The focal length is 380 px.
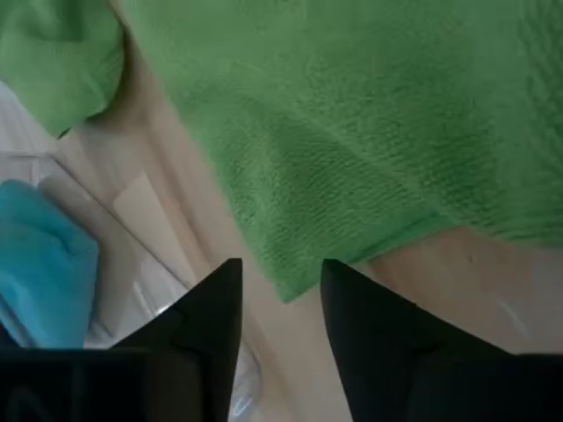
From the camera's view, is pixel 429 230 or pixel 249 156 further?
pixel 249 156

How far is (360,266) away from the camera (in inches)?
5.70

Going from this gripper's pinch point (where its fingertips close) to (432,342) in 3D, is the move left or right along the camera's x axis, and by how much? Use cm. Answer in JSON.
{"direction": "right", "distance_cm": 2.2}

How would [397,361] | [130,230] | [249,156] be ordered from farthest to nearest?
[130,230] → [249,156] → [397,361]

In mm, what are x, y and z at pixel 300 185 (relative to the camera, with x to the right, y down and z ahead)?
(7, -9, 138)

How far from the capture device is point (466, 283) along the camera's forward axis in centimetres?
12.6

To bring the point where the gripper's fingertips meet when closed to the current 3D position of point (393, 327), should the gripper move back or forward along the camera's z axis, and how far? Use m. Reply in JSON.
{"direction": "back", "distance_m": 0.042}

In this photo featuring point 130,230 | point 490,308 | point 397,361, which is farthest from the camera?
point 130,230

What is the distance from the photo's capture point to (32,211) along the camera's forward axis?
0.24 m

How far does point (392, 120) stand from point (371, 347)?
0.07 m

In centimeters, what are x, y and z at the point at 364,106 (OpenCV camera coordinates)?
(2.5, -3.1, 11.6)

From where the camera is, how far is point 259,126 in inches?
5.62

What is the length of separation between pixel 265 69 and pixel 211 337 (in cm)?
10.0

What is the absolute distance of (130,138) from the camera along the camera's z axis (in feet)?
0.66

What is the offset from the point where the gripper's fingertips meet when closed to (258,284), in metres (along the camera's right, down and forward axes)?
(-0.013, 0.014, 0.064)

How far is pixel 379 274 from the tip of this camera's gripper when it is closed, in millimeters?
46

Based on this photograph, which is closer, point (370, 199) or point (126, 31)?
point (370, 199)

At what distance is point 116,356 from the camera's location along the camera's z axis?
3.3cm

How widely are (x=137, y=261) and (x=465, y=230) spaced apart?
0.18 m

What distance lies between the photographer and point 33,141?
0.26 m

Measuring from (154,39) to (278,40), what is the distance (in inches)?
2.55

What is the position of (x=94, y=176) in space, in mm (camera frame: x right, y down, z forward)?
(-117, -22, 229)

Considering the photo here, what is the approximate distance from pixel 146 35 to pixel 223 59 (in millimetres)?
48

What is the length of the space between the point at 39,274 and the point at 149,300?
67 mm

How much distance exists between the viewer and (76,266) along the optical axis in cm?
22.5

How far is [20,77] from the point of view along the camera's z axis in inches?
7.59

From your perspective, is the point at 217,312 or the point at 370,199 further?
the point at 370,199
